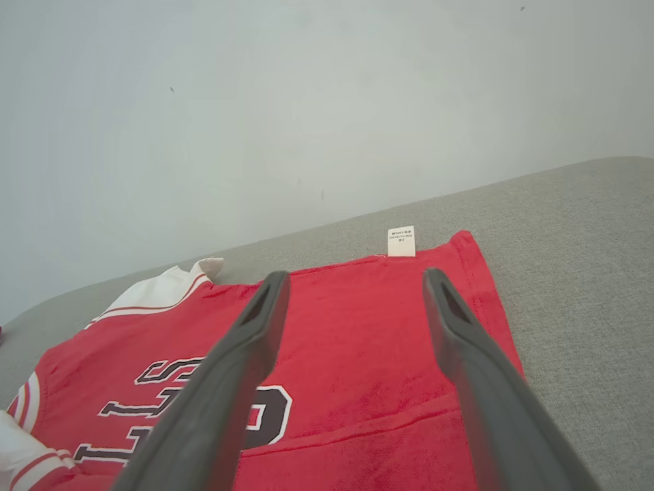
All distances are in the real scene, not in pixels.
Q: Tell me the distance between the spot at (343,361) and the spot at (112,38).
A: 65.4 centimetres
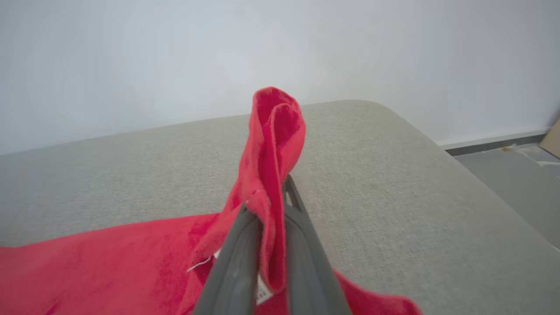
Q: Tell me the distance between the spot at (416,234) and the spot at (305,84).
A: 43.2 centimetres
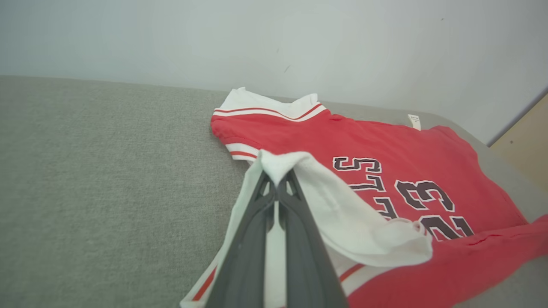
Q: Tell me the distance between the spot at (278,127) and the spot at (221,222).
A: 15.2 centimetres
